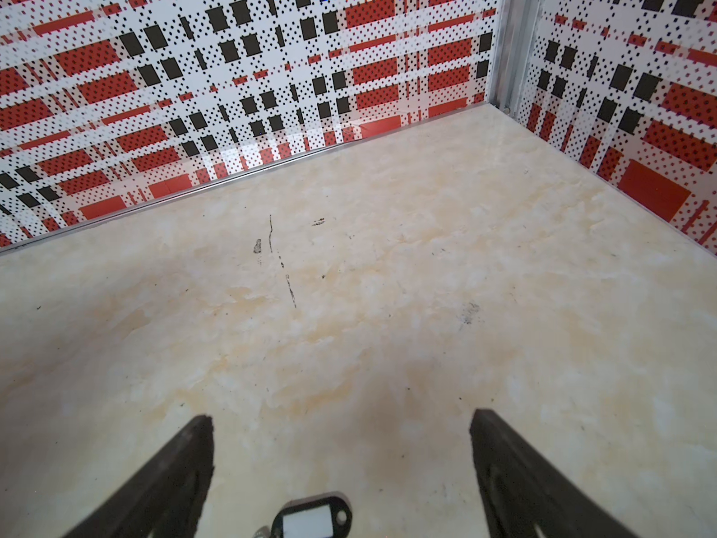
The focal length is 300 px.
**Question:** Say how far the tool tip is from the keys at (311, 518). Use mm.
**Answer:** 130

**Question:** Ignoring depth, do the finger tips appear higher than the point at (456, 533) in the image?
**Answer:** yes

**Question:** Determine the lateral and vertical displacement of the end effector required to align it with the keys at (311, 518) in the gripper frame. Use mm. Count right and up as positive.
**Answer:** (-17, -123)

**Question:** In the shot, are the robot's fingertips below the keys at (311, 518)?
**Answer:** no

